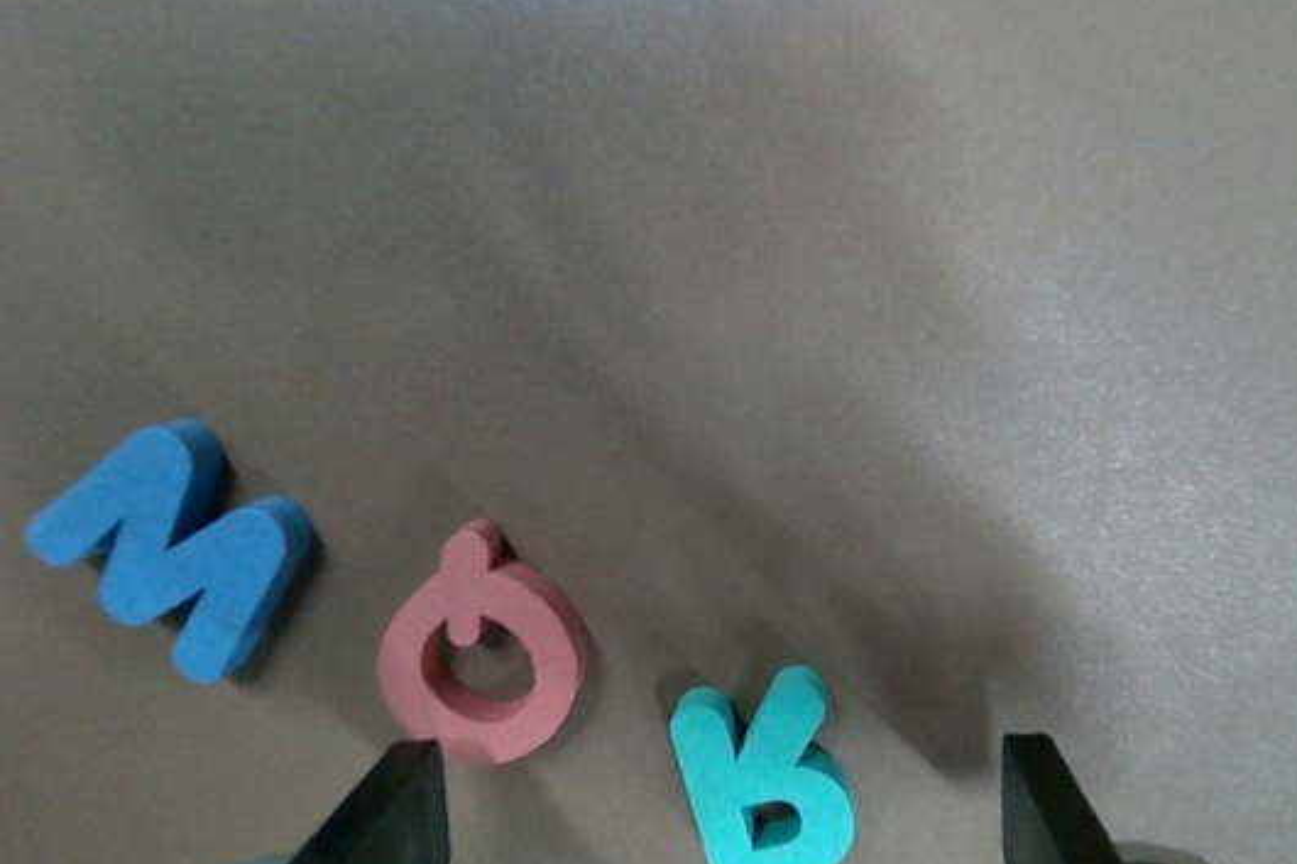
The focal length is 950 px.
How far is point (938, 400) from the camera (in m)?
0.152
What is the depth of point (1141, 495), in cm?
15.2
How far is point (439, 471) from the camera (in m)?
0.156
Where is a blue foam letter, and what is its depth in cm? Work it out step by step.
Position in the image: (138, 510)
Edge pixels: (93, 467), (271, 613)
Span in pixels = sqrt((271 - 93)^2 + (613 - 467)^2) = 230 px
Physical span ≈ 3.6 cm
Depth = focal length * physical span / span in pixels = 950 * 3.6 / 230 = 14.9 cm
